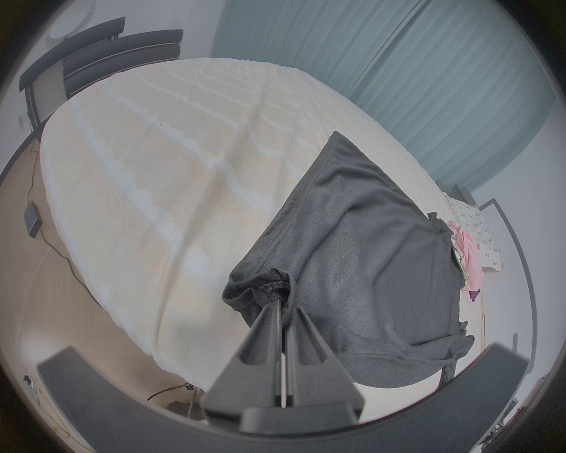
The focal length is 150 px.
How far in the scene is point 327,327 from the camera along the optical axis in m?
0.111

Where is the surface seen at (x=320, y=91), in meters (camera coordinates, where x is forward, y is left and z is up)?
(0.577, -0.186, 0.653)

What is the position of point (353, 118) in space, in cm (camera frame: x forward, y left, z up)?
(51.9, -29.6, 45.0)

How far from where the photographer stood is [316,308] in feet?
0.371

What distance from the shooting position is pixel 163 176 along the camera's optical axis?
0.113m

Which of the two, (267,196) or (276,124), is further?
(276,124)

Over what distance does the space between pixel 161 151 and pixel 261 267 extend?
155 mm

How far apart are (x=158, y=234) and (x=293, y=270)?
0.108 meters

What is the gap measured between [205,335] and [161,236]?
7.6 cm

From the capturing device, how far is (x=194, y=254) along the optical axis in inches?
3.92

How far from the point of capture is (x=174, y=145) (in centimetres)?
13.3

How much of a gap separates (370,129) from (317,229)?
0.697 metres

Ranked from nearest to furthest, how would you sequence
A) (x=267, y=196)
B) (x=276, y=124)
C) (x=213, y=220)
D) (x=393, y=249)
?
(x=213, y=220)
(x=267, y=196)
(x=393, y=249)
(x=276, y=124)

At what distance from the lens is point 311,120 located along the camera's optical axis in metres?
0.289

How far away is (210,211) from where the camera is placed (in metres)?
0.118

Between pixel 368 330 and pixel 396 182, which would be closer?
pixel 368 330

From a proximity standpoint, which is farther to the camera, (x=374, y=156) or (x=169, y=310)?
(x=374, y=156)

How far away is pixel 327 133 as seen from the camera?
0.942 feet

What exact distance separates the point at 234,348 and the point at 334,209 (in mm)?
159

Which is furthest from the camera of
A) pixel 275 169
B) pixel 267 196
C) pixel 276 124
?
pixel 276 124

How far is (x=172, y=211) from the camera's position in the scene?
0.106m

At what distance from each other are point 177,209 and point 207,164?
0.058 m

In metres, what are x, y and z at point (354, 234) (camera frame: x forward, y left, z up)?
(0.171, -0.086, -0.010)
